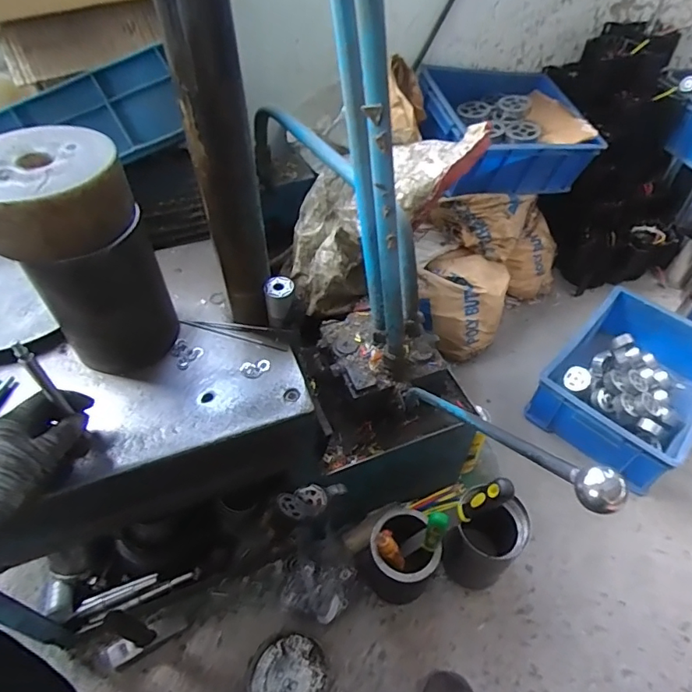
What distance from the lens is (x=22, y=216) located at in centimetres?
45.6

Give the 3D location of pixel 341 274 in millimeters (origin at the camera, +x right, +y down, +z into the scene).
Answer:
(-6, -121, 815)

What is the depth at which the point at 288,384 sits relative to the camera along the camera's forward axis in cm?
61.9

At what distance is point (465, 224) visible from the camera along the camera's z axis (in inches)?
43.79

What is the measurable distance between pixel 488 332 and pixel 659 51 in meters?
0.790

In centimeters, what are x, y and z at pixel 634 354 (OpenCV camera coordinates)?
(63.0, 1.9, 103.4)

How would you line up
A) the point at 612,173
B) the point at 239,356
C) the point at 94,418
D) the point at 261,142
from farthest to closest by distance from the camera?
the point at 612,173 > the point at 261,142 > the point at 239,356 > the point at 94,418

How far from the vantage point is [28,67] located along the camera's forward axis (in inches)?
27.65

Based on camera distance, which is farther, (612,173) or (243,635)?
(612,173)

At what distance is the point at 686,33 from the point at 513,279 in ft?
2.921

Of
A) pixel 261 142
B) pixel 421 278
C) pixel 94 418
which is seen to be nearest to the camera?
pixel 94 418

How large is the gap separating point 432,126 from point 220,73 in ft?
2.335

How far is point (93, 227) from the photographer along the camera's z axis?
49.7cm

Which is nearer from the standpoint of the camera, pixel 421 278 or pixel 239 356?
pixel 239 356

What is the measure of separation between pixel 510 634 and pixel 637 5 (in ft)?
5.000

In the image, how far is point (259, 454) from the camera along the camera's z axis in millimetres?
632

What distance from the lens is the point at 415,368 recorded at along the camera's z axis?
0.752 m

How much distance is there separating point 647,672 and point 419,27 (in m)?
1.297

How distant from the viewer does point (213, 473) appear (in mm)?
638

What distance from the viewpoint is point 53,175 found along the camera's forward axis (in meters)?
0.476

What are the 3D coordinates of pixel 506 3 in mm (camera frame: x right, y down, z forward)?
(374, -794, 1090)

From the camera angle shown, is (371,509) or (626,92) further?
(626,92)

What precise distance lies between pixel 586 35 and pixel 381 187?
1.096 meters
